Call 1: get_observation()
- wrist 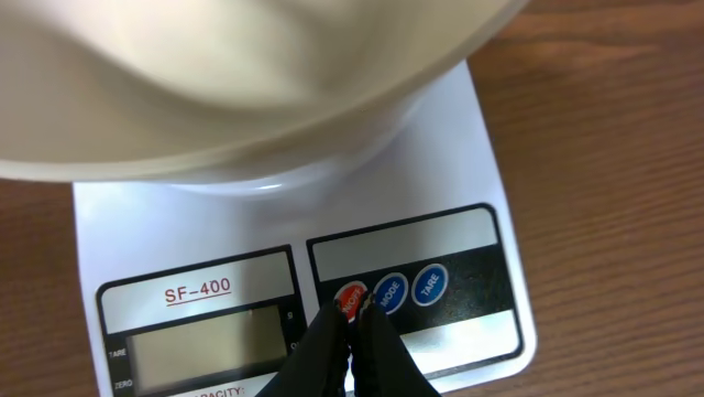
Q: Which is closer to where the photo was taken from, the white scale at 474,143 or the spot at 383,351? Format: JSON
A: {"value": "spot at 383,351"}
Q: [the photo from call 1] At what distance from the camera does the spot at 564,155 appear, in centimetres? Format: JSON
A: {"value_cm": 15}
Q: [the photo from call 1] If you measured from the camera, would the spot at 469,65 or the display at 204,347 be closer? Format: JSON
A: {"value": "display at 204,347"}
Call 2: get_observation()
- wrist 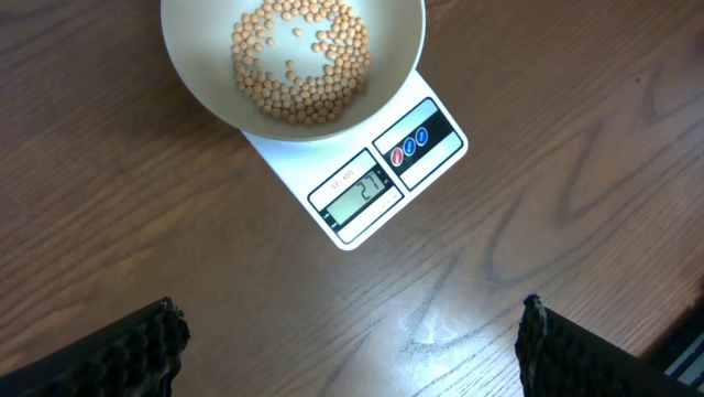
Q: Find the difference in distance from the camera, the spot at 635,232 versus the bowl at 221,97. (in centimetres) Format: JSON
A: {"value_cm": 10}
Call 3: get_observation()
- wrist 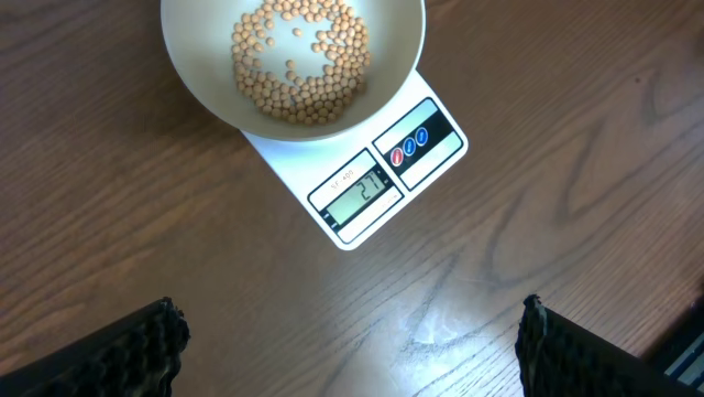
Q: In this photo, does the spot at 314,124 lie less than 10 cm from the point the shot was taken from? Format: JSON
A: {"value": false}
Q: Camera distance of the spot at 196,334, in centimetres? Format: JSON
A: {"value_cm": 31}
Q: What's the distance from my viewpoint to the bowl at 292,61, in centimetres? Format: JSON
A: {"value_cm": 28}
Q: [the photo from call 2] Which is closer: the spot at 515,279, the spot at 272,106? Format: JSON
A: {"value": "spot at 272,106"}
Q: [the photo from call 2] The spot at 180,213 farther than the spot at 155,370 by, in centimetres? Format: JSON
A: {"value_cm": 23}
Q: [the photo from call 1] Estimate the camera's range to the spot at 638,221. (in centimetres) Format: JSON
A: {"value_cm": 15}
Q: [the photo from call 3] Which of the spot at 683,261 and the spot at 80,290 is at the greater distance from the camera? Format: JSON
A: {"value": "spot at 683,261"}
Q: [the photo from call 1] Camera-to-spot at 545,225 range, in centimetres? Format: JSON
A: {"value_cm": 15}
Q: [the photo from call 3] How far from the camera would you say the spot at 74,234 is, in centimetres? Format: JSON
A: {"value_cm": 30}
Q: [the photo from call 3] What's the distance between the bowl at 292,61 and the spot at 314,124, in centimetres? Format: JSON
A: {"value_cm": 5}
